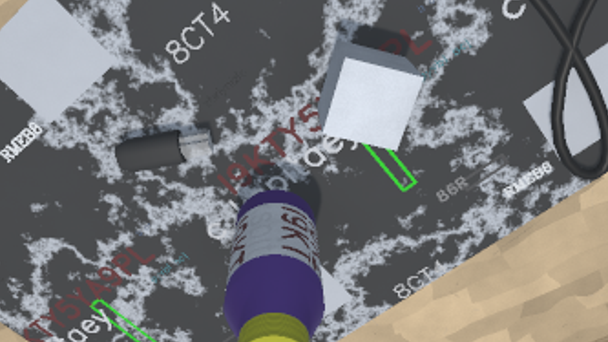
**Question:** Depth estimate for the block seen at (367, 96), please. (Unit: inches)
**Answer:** approx. 8.9 inches

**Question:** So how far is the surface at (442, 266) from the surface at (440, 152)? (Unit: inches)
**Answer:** approx. 3.0 inches

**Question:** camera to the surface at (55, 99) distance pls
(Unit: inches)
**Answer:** approx. 10.2 inches

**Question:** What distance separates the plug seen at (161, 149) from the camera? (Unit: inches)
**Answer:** approx. 10.1 inches

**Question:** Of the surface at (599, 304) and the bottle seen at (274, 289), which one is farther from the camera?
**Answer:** the surface at (599, 304)

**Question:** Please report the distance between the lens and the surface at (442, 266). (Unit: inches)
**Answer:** approx. 12.4 inches

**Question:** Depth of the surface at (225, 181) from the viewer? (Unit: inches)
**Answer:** approx. 11.1 inches

